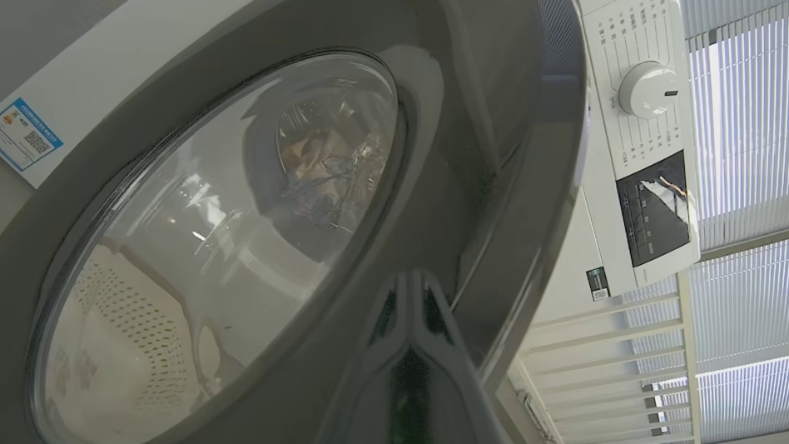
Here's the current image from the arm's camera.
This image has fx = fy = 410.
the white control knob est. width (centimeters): 5.1
